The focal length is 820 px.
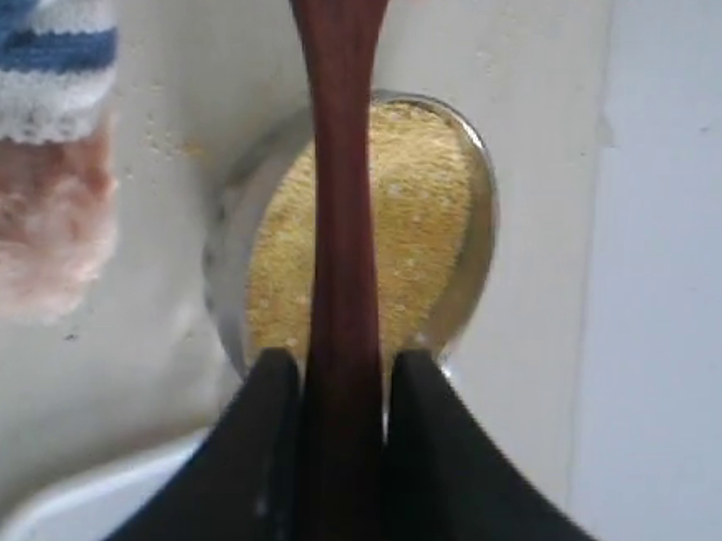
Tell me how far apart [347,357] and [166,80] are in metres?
0.24

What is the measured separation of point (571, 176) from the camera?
517mm

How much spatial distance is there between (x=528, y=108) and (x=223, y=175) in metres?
0.21

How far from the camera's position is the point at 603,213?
0.54 metres

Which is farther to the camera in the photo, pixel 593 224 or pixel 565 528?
pixel 593 224

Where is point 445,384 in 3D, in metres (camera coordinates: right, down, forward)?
(0.011, 0.014, 0.107)

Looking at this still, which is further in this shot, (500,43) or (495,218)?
(500,43)

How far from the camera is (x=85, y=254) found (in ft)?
0.49

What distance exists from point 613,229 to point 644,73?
0.10 metres

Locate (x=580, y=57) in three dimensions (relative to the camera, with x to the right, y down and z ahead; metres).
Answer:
(0.132, -0.128, 0.487)

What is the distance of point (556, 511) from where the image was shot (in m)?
0.08

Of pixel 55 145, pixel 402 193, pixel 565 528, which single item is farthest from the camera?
pixel 402 193

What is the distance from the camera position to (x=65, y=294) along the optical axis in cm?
14.9

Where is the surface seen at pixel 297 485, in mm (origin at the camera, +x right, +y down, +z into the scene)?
(-8, 26, 103)

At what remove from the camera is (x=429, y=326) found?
0.38 meters

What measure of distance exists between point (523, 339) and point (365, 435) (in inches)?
17.39

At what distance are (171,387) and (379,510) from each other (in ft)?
0.89

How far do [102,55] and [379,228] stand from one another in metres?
0.23

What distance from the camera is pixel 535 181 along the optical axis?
1.616 ft

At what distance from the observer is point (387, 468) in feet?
0.35

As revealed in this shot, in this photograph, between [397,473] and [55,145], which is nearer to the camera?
[397,473]

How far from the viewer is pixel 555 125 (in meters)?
0.49

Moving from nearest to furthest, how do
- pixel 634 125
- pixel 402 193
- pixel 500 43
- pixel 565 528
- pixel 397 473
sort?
pixel 565 528 < pixel 397 473 < pixel 402 193 < pixel 500 43 < pixel 634 125
